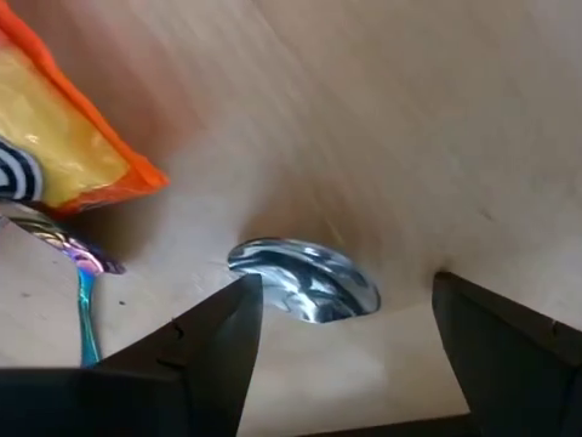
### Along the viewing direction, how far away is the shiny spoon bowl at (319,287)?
Maybe 4.4 inches.

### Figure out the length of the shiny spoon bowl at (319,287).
Maybe 1.9 inches.

